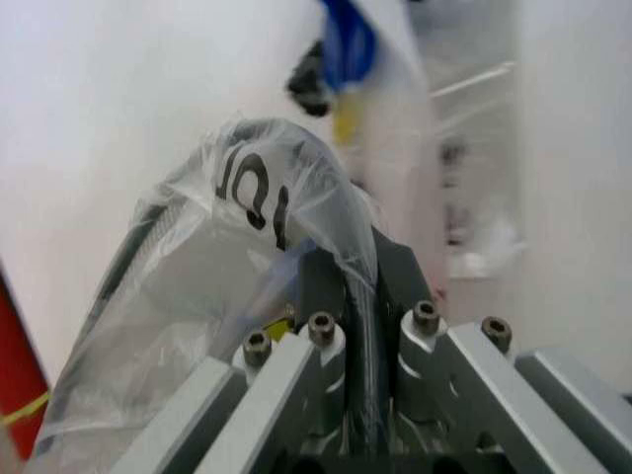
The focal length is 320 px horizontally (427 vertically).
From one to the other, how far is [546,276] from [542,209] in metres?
0.06

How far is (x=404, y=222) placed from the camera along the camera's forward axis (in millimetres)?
301

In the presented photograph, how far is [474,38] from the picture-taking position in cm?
33.0

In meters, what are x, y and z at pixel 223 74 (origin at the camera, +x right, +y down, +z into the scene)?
(-0.116, -0.161, 0.415)

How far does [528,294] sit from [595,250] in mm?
72

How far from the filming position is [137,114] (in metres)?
0.46

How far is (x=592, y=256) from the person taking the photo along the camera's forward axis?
1.132 feet

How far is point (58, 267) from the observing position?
1.909 feet

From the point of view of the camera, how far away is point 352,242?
0.363ft

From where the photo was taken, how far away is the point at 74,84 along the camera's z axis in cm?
48.3

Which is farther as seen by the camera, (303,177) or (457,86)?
(457,86)

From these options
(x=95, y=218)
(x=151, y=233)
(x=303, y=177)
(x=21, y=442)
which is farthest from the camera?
(x=21, y=442)

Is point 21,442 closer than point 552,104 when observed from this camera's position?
No

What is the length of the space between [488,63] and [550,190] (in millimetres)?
122

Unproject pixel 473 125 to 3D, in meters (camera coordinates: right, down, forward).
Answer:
(0.175, -0.093, 0.349)

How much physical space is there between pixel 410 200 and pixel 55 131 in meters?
0.56

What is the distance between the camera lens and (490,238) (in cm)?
37.0

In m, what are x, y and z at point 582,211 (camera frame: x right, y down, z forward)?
(0.286, -0.022, 0.339)

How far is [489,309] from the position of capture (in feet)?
1.27

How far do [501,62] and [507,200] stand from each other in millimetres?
110

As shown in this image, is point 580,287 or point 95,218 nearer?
point 580,287

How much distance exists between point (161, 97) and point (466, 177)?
40.7 centimetres

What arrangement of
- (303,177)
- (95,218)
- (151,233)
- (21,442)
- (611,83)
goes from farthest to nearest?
1. (21,442)
2. (95,218)
3. (611,83)
4. (151,233)
5. (303,177)
